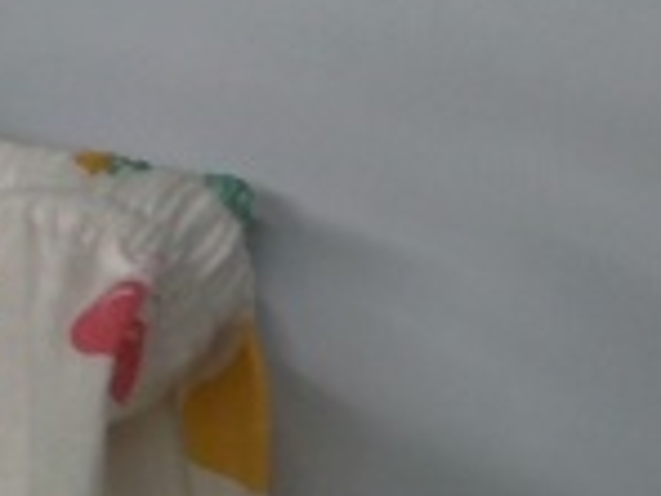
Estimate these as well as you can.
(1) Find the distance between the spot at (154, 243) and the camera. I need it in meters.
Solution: 0.148 meters
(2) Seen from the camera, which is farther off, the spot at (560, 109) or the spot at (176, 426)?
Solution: The spot at (560, 109)
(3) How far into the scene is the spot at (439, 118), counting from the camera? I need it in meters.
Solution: 0.203 meters
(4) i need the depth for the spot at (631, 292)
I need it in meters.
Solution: 0.176 meters
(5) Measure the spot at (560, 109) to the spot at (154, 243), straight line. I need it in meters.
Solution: 0.089 meters
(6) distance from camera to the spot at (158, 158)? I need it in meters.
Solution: 0.212 meters
